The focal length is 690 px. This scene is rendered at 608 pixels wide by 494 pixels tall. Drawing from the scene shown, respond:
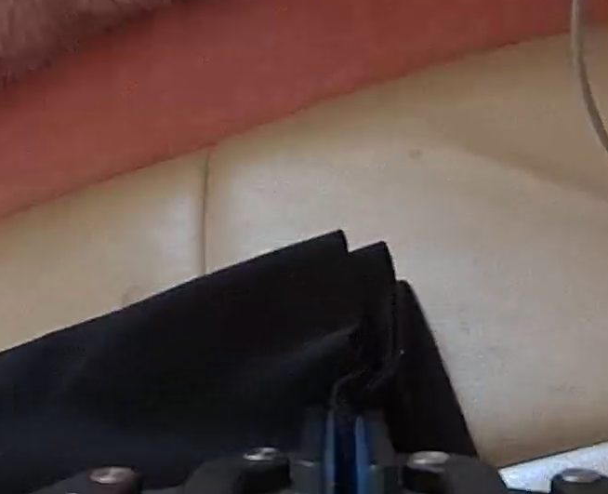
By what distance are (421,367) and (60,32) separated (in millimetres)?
256

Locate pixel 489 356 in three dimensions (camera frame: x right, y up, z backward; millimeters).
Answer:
(51, -30, -185)

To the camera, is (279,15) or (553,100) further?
(279,15)

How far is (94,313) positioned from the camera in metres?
0.247

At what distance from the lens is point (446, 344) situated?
0.627 ft

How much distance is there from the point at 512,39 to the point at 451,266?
106 mm

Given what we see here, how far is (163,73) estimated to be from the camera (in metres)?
0.311

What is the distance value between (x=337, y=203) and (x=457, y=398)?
83 mm

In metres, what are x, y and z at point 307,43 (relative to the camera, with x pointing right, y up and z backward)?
(0.001, 0.087, -0.288)

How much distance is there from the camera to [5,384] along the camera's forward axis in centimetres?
20.8

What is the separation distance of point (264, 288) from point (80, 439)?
0.229 feet

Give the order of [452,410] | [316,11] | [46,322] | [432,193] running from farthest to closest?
[316,11] > [46,322] > [432,193] > [452,410]

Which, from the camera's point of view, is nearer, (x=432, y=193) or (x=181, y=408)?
(x=181, y=408)

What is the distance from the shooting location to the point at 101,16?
32.3cm

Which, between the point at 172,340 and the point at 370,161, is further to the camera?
the point at 370,161

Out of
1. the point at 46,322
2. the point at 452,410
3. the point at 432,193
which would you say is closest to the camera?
the point at 452,410

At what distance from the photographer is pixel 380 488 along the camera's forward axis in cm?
9.6

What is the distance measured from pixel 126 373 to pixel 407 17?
181 mm

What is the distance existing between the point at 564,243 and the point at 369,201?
0.067 metres

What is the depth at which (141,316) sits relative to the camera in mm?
196

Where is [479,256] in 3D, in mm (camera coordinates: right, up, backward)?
(52, -3, -203)

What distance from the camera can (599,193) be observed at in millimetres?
200

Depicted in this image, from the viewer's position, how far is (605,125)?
8.37 inches
